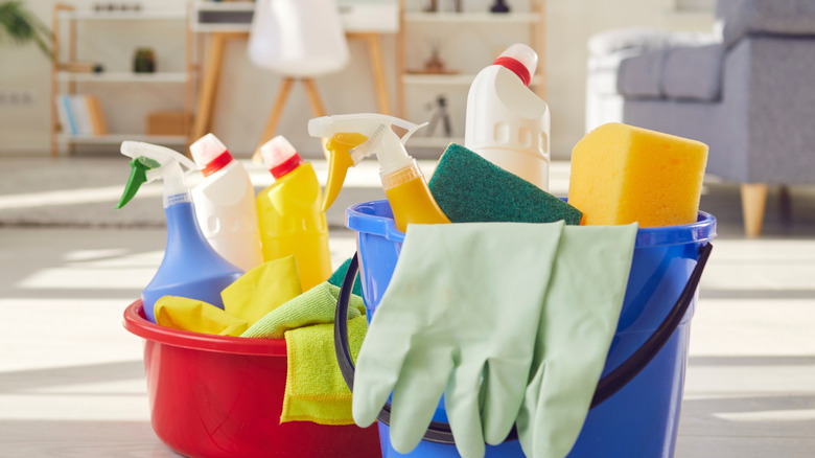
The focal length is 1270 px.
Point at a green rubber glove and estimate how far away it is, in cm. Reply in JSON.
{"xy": [456, 330], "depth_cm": 91.1}
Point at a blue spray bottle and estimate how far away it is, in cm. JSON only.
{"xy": [183, 231], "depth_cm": 120.8}
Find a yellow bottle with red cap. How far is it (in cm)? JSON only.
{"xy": [294, 213], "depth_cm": 126.8}
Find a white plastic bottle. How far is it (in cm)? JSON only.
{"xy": [510, 117], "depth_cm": 107.0}
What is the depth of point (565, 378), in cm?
88.0
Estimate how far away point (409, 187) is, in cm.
98.1
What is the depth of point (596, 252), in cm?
89.5
